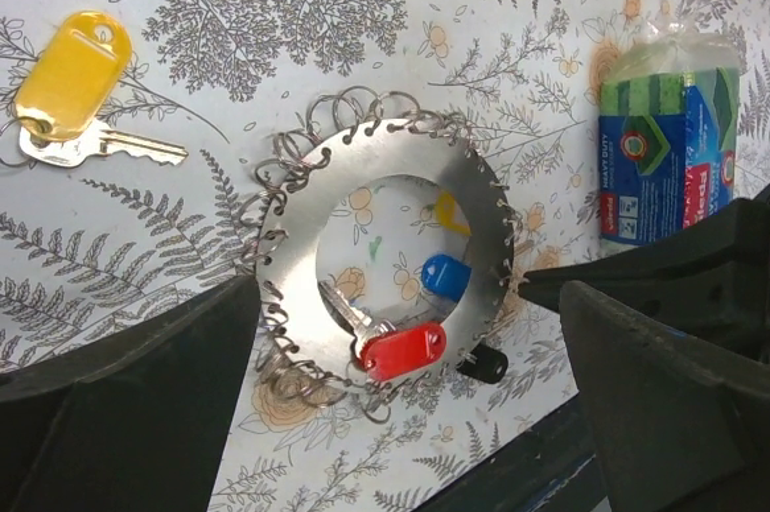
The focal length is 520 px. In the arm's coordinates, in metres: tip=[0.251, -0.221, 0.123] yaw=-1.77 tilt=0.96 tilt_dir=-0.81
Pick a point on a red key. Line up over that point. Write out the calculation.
Red key: at (403, 349)
Where the gripper would land: (262, 244)
Offset right in the picture ≈ 0.064 m
Offset up in the picture ≈ -0.058 m
Picture right, in the arm's axes = (cos(yaw), sin(yaw)) = (cos(-1.77), sin(-1.77)) = (-0.198, -0.980)
Picture up, in the arm's axes = (-sin(yaw), cos(yaw)) = (0.980, -0.198)
Move = offset right × picture right + offset up × picture up = 0.064 × (-0.198, -0.980) + (-0.058) × (0.980, -0.198) = (-0.070, -0.051) m
Target = tip + move = (0.251, -0.221) + (-0.070, -0.051) = (0.181, -0.272) m
Length of the move = √((-0.070)² + (-0.051)²) = 0.087 m
Lined up before the move (within 0.02 m)? 0.087 ≥ 0.02, so no
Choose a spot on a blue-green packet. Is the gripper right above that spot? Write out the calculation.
Blue-green packet: at (661, 133)
Where the gripper would land: (262, 244)
Offset right in the picture ≈ 0.241 m
Offset up in the picture ≈ 0.054 m
Picture right, in the arm's axes = (cos(yaw), sin(yaw)) = (cos(-1.77), sin(-1.77)) = (-0.198, -0.980)
Picture up, in the arm's axes = (-sin(yaw), cos(yaw)) = (0.980, -0.198)
Move = offset right × picture right + offset up × picture up = 0.241 × (-0.198, -0.980) + 0.054 × (0.980, -0.198) = (0.005, -0.247) m
Target = tip + move = (0.251, -0.221) + (0.005, -0.247) = (0.256, -0.468) m
Length of the move = √(0.005² + (-0.247)²) = 0.247 m
Lined up (within 0.02 m)? 0.247 ≥ 0.02, so no
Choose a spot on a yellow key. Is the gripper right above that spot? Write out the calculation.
Yellow key: at (73, 67)
Where the gripper would land: (262, 244)
Offset right in the picture ≈ -0.067 m
Offset up in the picture ≈ 0.069 m
Picture right, in the arm's axes = (cos(yaw), sin(yaw)) = (cos(-1.77), sin(-1.77)) = (-0.198, -0.980)
Picture up, in the arm's axes = (-sin(yaw), cos(yaw)) = (0.980, -0.198)
Move = offset right × picture right + offset up × picture up = -0.067 × (-0.198, -0.980) + 0.069 × (0.980, -0.198) = (0.081, 0.052) m
Target = tip + move = (0.251, -0.221) + (0.081, 0.052) = (0.332, -0.169) m
Length of the move = √(0.081² + 0.052²) = 0.096 m
Lined up (within 0.02 m)? 0.096 ≥ 0.02, so no
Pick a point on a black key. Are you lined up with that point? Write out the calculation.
Black key: at (482, 366)
Where the gripper would land: (262, 244)
Offset right in the picture ≈ 0.134 m
Offset up in the picture ≈ -0.089 m
Picture right, in the arm's axes = (cos(yaw), sin(yaw)) = (cos(-1.77), sin(-1.77)) = (-0.198, -0.980)
Picture up, in the arm's axes = (-sin(yaw), cos(yaw)) = (0.980, -0.198)
Move = offset right × picture right + offset up × picture up = 0.134 × (-0.198, -0.980) + (-0.089) × (0.980, -0.198) = (-0.114, -0.114) m
Target = tip + move = (0.251, -0.221) + (-0.114, -0.114) = (0.137, -0.335) m
Length of the move = √((-0.114)² + (-0.114)²) = 0.161 m
Lined up (within 0.02 m)? 0.161 ≥ 0.02, so no
